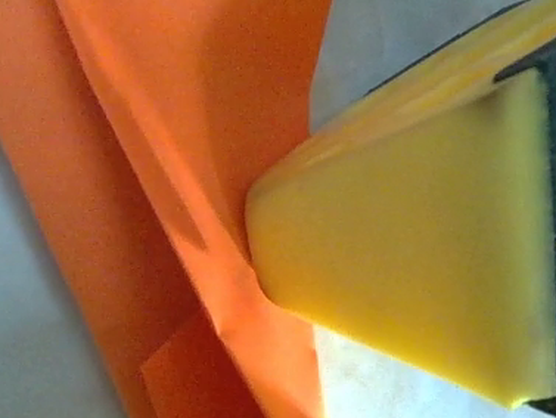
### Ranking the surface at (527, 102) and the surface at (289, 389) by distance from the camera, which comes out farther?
the surface at (289, 389)

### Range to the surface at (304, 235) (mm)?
about 71 mm

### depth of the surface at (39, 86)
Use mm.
about 72 mm

